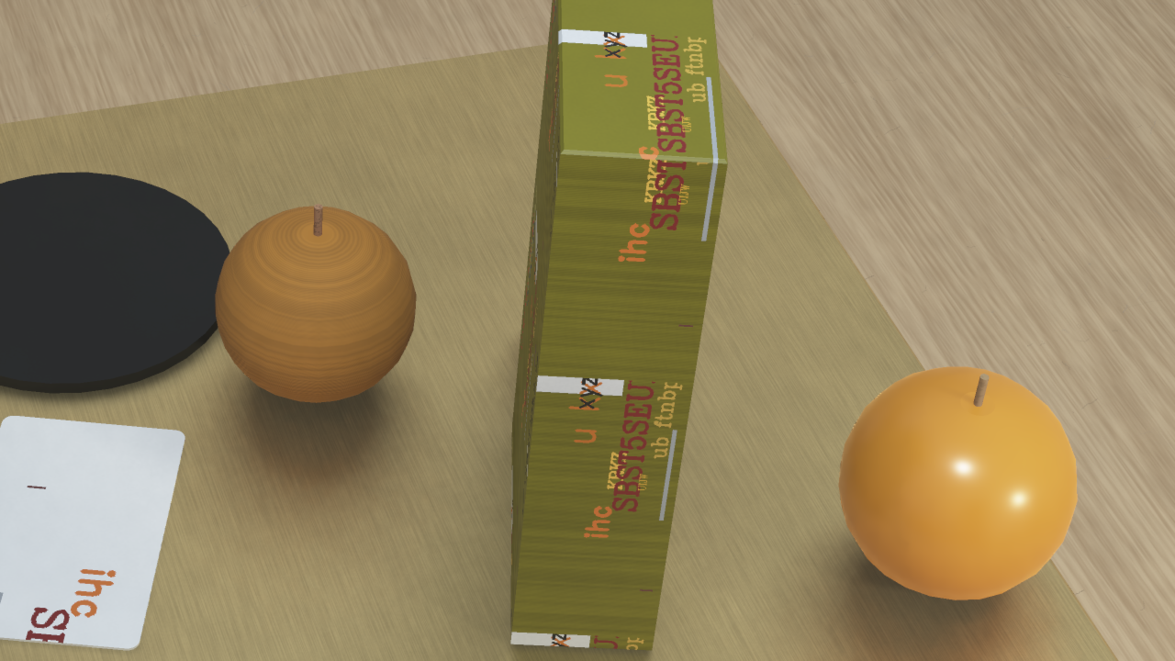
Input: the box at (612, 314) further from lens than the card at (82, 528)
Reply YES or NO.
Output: NO.
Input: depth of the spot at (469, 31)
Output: Roughly 78.8 inches.
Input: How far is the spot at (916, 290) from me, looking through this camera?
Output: Roughly 71.6 inches.
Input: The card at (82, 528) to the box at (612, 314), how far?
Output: Roughly 7.4 inches.
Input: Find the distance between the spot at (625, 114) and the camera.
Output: Roughly 24.4 inches.
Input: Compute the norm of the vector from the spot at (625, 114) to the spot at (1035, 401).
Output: Roughly 6.9 inches.
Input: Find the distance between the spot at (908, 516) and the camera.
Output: Roughly 28.1 inches.
